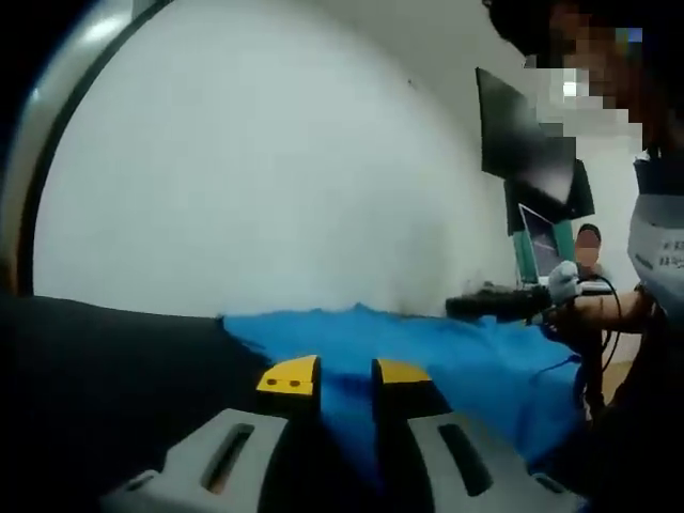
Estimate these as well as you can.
<question>Give me the depth of point 419,311. In centimeters, please. Leave out the unit.</question>
<answer>116</answer>
<question>Any idea how far point 448,192 is from point 286,186? In centimeters, please. Leave out the unit.</question>
<answer>115</answer>
<question>Point 402,208 closer than 200 centimetres to the lens? (Y/N)</question>
<answer>Y</answer>
<question>Please tell me the depth of point 428,281 as seen from the camera. In centimeters, please. Leave out the unit.</question>
<answer>121</answer>
<question>Range to point 286,186? In centimeters, please. Leave out the unit.</question>
<answer>69</answer>
<question>What's the z-distance of point 464,184 from the camera? In centimeters, please. Leave out the unit.</question>
<answer>156</answer>
<question>Identify the one closer to the camera: point 448,192 or point 460,115.</question>
<answer>point 448,192</answer>
